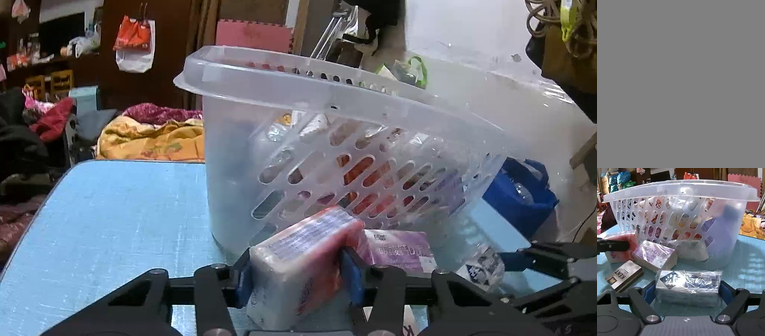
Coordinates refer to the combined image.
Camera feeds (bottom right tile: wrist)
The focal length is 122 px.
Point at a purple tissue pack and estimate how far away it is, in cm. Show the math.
Location: (654, 255)
Opposite edges: (650, 270), (659, 244)
Size in the image = √((659 - 650)² + (270 - 244)²) = 28 px
True size ≈ 4.3 cm
Depth = focal length × true size / size in the image = 122 × 4.3 / 28 = 18.7 cm
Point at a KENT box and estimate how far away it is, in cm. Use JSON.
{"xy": [625, 275], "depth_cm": 16.5}
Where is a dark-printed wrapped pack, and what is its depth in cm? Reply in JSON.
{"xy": [688, 280], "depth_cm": 11.7}
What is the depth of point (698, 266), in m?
0.197
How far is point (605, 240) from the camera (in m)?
0.150
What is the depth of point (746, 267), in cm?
19.0
